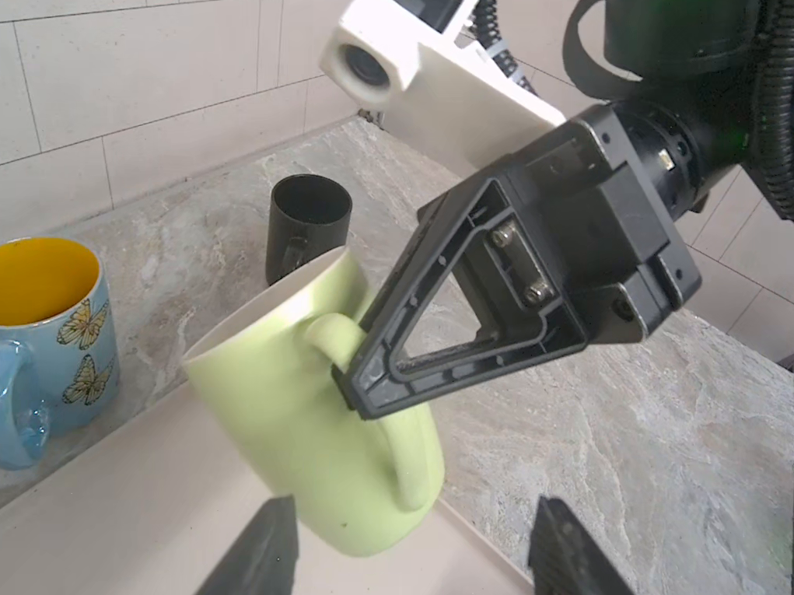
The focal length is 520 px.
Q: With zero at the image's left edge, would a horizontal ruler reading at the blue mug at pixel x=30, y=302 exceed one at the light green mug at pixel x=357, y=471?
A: No.
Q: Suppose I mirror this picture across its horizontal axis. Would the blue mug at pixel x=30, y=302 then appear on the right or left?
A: Left.
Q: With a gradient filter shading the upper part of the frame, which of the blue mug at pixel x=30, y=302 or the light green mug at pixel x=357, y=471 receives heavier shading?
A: The blue mug.
